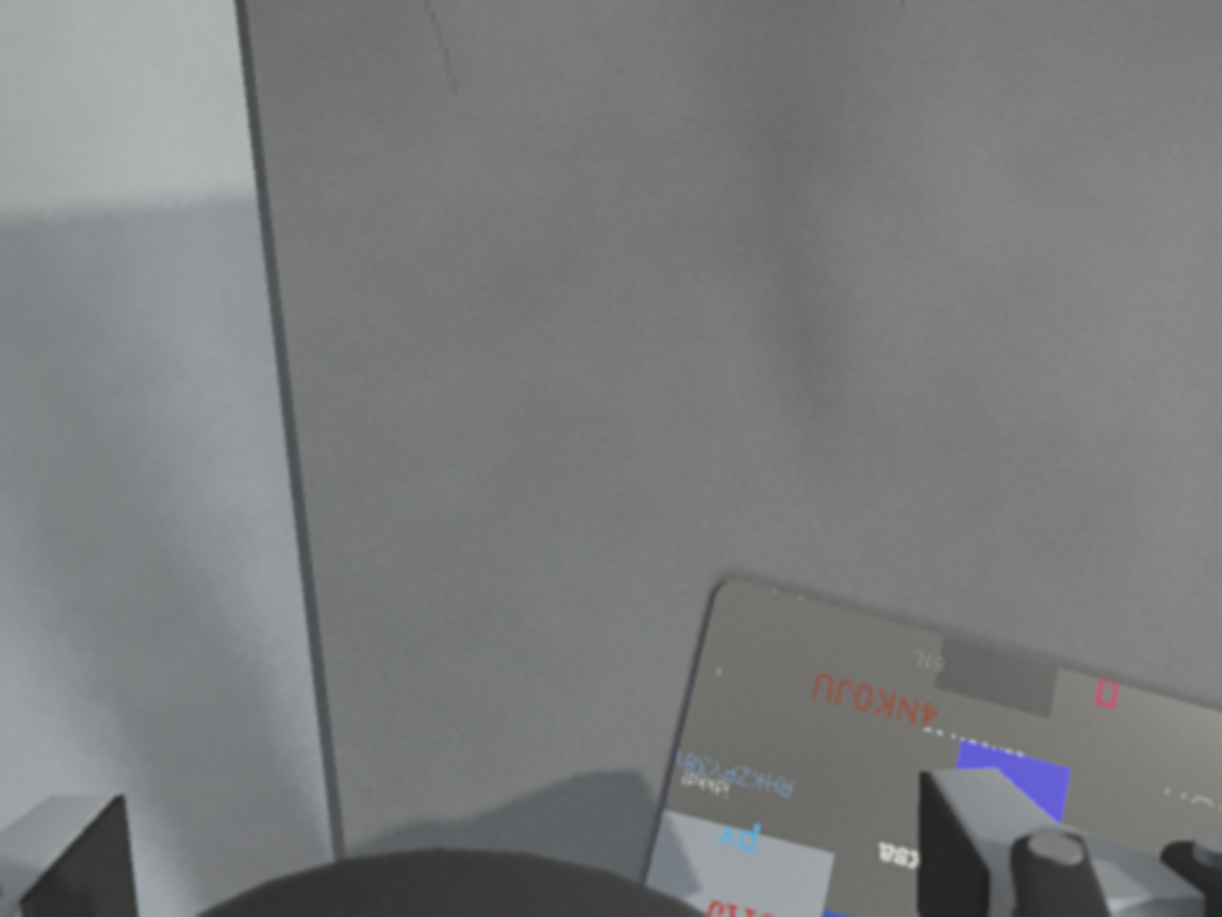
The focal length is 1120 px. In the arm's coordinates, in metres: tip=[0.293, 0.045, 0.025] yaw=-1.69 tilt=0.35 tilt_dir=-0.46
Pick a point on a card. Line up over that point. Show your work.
Card: pixel (855, 736)
Spot straight below the gripper: (518, 818)
Offset right in the picture ≈ 0.047 m
Offset up in the picture ≈ 0.009 m
Picture right, in the arm's axes = (cos(yaw), sin(yaw)) = (cos(-1.69), sin(-1.69)) = (-0.119, -0.993)
Picture up, in the arm's axes = (-sin(yaw), cos(yaw)) = (0.993, -0.119)
Move = offset right * picture right + offset up * picture up = 0.047 * (-0.119, -0.993) + 0.009 * (0.993, -0.119) = (0.003, -0.048) m
Target = tip + move = (0.293, 0.045) + (0.003, -0.048) = (0.296, -0.003) m
Length of the move = sqrt(0.003^2 + (-0.048)^2) = 0.048 m
Lined up before the move (within 0.02 m)? 0.048 >= 0.02, so no
